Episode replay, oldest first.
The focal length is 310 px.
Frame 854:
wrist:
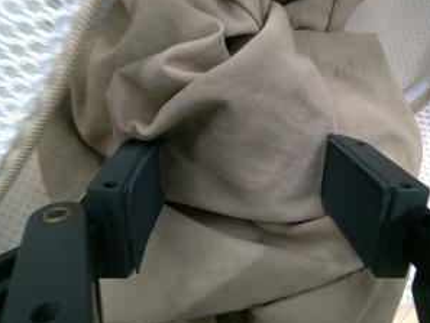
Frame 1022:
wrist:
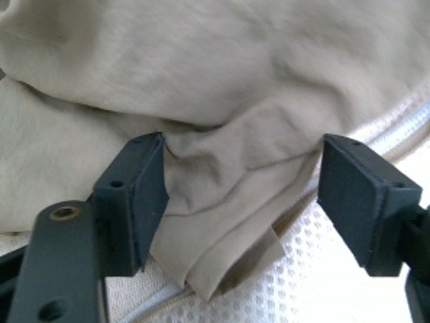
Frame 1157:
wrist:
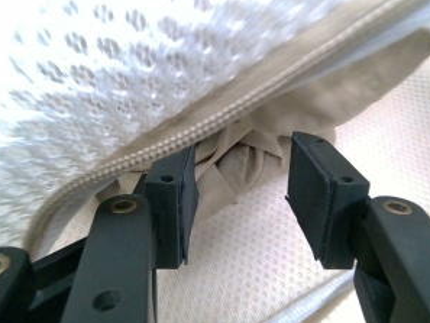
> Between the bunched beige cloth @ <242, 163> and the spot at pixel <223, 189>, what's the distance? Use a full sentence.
In the real scene, the bunched beige cloth @ <242, 163> and the spot at pixel <223, 189> are separated by 1.7 cm, point to point.
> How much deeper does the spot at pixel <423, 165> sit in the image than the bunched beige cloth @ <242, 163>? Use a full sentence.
The camera's distance to the spot at pixel <423, 165> is greater than its distance to the bunched beige cloth @ <242, 163> by 2.7 cm.
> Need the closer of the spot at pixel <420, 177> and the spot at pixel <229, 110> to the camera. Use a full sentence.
Depth-wise, of the spot at pixel <420, 177> and the spot at pixel <229, 110>, the nearer is the spot at pixel <229, 110>.
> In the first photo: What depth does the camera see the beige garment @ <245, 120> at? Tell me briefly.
The depth at the beige garment @ <245, 120> is 8.8 cm.
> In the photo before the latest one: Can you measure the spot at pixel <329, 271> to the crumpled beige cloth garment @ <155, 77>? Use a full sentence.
Going straight from the spot at pixel <329, 271> to the crumpled beige cloth garment @ <155, 77> covers 9.0 cm.
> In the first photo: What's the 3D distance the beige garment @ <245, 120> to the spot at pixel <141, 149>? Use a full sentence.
The beige garment @ <245, 120> and the spot at pixel <141, 149> sit about 3.1 cm from each other.
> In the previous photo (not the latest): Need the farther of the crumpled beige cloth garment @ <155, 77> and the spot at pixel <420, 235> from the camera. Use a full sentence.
Comparing the crumpled beige cloth garment @ <155, 77> with the spot at pixel <420, 235>, the object at greater depth is the crumpled beige cloth garment @ <155, 77>.
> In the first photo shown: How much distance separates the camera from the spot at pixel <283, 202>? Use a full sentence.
The spot at pixel <283, 202> appears at a camera distance of 9.3 cm.
